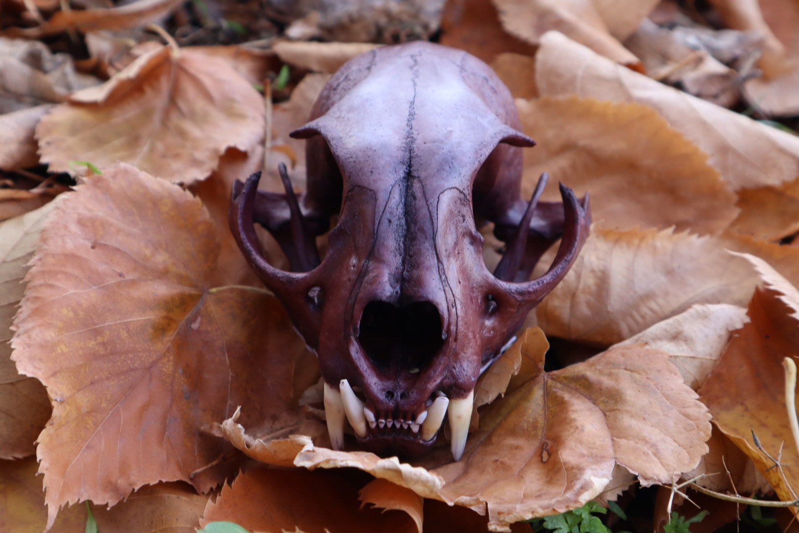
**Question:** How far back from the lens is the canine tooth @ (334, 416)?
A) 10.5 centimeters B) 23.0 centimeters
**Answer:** B

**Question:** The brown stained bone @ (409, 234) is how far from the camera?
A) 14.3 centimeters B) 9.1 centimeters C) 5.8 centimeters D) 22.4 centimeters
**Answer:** D

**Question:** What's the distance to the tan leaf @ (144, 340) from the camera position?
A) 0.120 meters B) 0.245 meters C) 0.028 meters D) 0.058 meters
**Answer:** B

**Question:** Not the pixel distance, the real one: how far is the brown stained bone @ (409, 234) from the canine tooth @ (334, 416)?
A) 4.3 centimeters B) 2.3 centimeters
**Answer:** A

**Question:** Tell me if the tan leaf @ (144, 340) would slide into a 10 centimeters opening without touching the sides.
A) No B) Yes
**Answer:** B

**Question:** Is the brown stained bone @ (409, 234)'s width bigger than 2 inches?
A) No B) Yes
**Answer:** B

